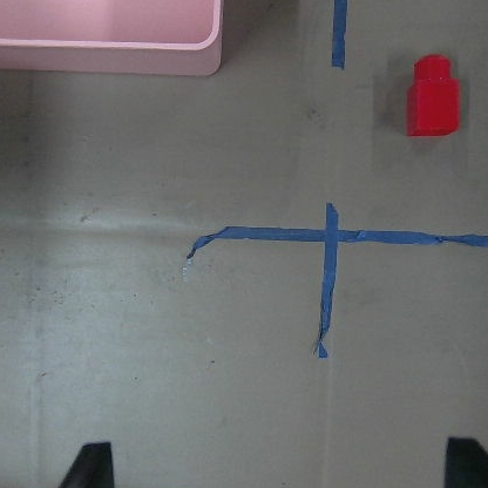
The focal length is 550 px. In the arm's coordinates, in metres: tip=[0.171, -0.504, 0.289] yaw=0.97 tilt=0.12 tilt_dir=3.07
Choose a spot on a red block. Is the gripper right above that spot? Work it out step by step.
Red block: pixel (433, 95)
Going straight down, the gripper lands at: (274, 323)
Offset right in the picture ≈ 0.119 m
Offset up in the picture ≈ 0.173 m
Picture right, in the arm's axes = (cos(yaw), sin(yaw)) = (cos(0.97), sin(0.97)) = (0.565, 0.825)
Picture up, in the arm's axes = (-sin(yaw), cos(yaw)) = (-0.825, 0.565)
Move = offset right × picture right + offset up × picture up = 0.119 × (0.565, 0.825) + 0.173 × (-0.825, 0.565) = (-0.075, 0.196) m
New position = tip + move = (0.171, -0.504) + (-0.075, 0.196) = (0.096, -0.308) m
Distance to move = √((-0.075)² + 0.196²) = 0.210 m
Lined up (within 0.02 m)? 0.210 ≥ 0.02, so no
